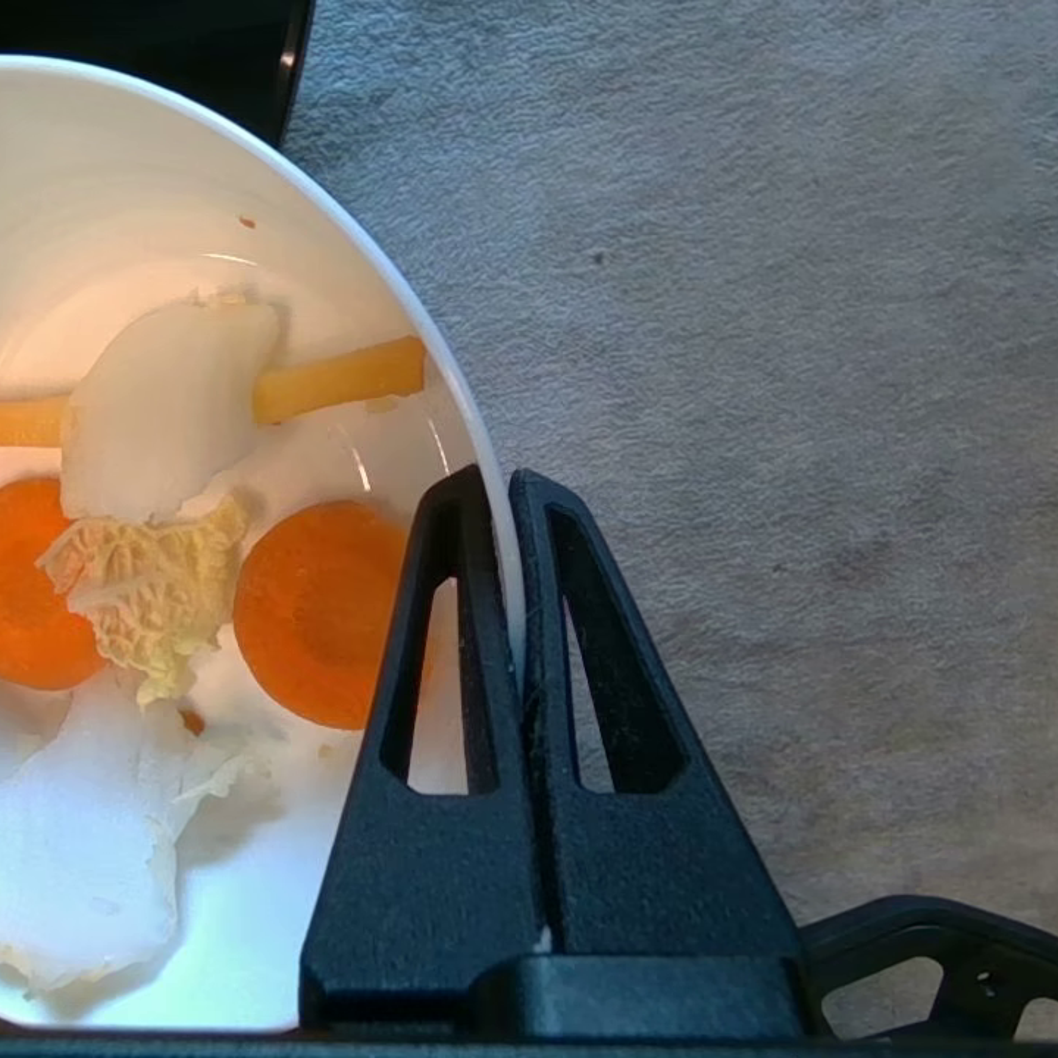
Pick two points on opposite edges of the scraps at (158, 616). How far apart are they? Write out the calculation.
True span ≈ 2.8 cm
Opposite edges: (141, 521), (173, 698)
Span in pixels = √((173 - 141)² + (698 - 521)²) = 180 px
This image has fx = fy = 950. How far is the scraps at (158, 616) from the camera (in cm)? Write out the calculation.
Distance = focal length × true span / span in pixels = 950 × 2.8 / 180 = 14.8 cm
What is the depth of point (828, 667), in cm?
74.0
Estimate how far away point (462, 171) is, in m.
0.725
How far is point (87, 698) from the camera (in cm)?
15.3
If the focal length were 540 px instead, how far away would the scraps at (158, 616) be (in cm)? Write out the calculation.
Distance = focal length × true span / span in pixels = 540 × 2.8 / 180 = 8.4 cm
